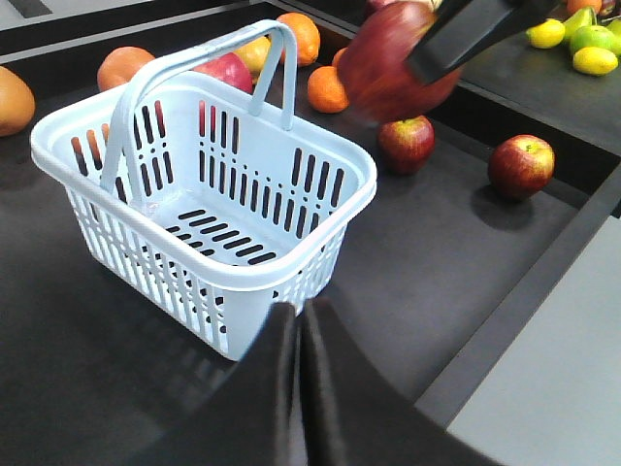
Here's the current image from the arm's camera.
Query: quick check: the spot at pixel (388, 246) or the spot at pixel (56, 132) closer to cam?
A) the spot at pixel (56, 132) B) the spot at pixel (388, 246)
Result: A
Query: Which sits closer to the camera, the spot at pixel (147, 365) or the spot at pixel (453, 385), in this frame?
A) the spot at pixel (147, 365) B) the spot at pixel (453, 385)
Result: B
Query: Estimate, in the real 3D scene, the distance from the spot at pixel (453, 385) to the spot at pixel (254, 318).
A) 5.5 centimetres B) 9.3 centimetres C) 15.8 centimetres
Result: C
